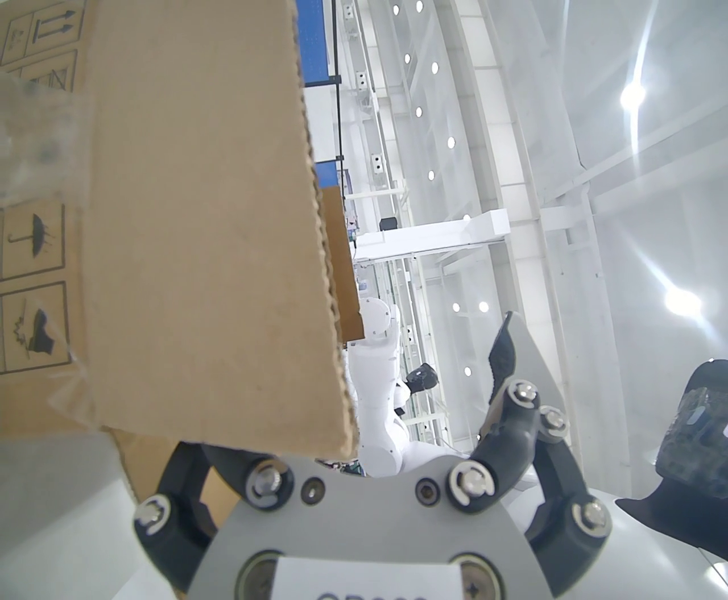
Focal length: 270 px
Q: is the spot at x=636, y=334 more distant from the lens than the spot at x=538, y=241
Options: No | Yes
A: No
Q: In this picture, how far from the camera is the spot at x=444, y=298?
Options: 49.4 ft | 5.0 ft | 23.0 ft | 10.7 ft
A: 23.0 ft
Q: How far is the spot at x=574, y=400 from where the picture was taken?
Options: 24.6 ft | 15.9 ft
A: 15.9 ft
